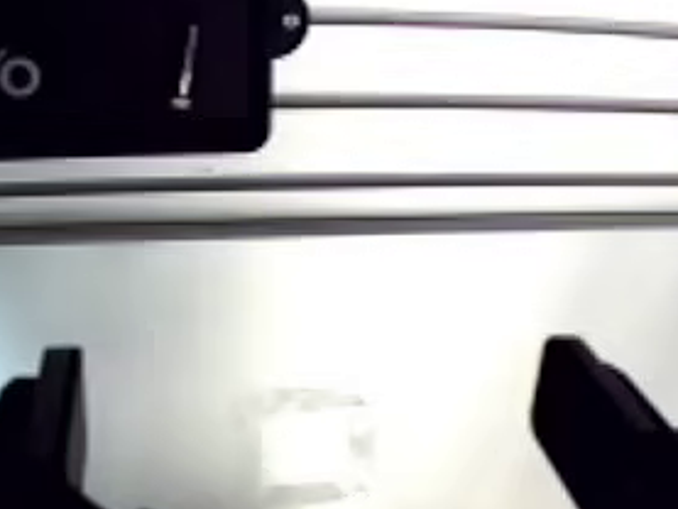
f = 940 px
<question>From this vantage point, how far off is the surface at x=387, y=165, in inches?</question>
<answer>22.5 inches</answer>
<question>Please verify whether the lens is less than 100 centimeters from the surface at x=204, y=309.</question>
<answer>Yes</answer>
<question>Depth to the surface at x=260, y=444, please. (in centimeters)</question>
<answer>62.5 centimeters</answer>
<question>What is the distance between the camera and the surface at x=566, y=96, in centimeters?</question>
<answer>58.0 centimeters</answer>
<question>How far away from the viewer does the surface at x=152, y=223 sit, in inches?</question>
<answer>22.0 inches</answer>
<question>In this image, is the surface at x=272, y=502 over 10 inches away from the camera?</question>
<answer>Yes</answer>
